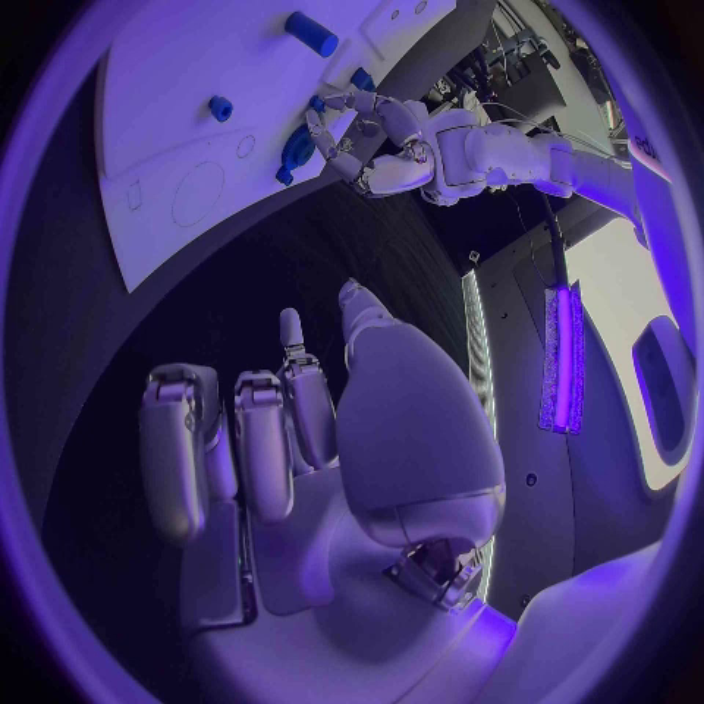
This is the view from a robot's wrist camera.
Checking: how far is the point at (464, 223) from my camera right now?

Its depth is about 210 cm.

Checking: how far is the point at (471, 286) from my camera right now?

Its depth is about 223 cm.

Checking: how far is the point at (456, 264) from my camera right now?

Its depth is about 230 cm.

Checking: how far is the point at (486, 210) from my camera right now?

Its depth is about 198 cm.

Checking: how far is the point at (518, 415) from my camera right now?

Its depth is about 111 cm.

